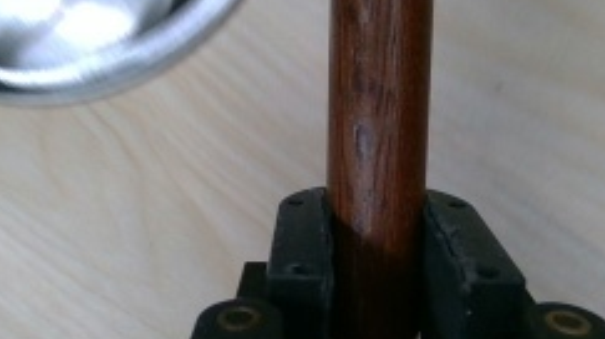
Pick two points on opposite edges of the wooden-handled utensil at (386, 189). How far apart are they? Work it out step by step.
Physical span ≈ 1.6 cm
Endpoints: (327, 188), (424, 191)
Apparent span = √((424 - 327)² + (191 - 188)²) = 97 px
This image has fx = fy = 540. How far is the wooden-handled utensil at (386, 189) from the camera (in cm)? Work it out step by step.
Distance = focal length · physical span / apparent span = 540 · 1.6 / 97 = 8.9 cm
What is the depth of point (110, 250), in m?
0.158
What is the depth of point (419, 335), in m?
0.094
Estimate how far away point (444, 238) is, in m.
0.083
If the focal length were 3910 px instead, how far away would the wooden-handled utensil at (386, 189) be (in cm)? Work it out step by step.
Distance = focal length · physical span / apparent span = 3910 · 1.6 / 97 = 64.5 cm
